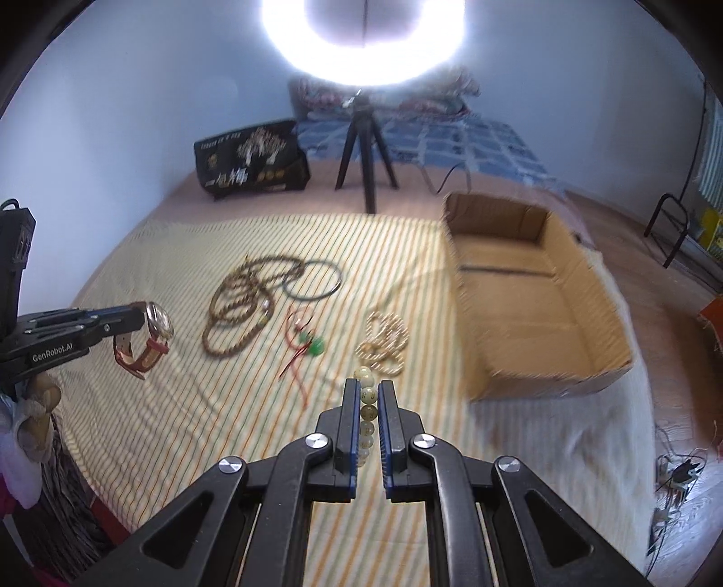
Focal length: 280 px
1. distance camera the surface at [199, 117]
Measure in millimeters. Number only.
547
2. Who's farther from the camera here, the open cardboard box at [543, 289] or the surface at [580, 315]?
open cardboard box at [543, 289]
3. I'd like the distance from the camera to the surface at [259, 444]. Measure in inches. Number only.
8.0
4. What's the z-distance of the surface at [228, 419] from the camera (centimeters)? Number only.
21.7
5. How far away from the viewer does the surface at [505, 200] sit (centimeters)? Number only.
32.1
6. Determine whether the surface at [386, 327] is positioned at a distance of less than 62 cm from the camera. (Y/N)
Y.
